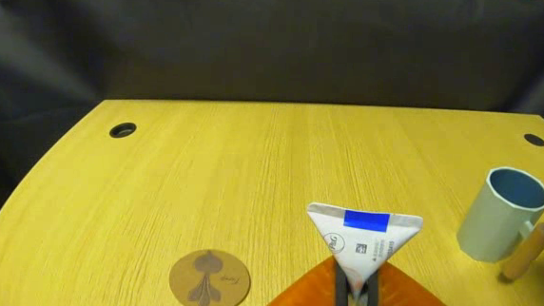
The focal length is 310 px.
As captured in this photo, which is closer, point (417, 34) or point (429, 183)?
point (429, 183)

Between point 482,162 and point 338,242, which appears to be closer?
point 338,242

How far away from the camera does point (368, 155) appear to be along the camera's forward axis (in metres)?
0.44

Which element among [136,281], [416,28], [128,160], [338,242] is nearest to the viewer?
[338,242]

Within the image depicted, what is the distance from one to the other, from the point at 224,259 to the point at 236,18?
1.484ft

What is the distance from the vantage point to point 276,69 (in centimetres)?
58.0

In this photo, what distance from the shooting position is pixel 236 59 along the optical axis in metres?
0.57

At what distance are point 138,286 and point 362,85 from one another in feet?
1.84

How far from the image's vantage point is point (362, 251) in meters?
0.12

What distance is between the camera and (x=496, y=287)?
21.2 centimetres

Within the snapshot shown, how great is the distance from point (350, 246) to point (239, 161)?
31.9 cm

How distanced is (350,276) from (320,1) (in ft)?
1.70

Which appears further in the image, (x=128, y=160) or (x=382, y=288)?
(x=128, y=160)

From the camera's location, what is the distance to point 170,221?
1.084 feet

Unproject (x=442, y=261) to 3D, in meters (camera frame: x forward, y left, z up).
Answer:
(0.258, -0.165, -0.132)

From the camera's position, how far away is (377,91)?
1.973ft

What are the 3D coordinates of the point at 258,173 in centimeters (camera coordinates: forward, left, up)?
(40.4, 1.9, -3.1)

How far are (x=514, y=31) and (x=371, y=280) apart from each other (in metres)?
0.69

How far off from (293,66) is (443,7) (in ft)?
1.08

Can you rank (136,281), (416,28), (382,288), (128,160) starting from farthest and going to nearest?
(416,28) > (128,160) > (136,281) > (382,288)

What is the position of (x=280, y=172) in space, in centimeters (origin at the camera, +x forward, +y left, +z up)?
(40.2, -1.0, -2.9)

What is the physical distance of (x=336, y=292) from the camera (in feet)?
0.35

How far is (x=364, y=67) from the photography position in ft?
1.86
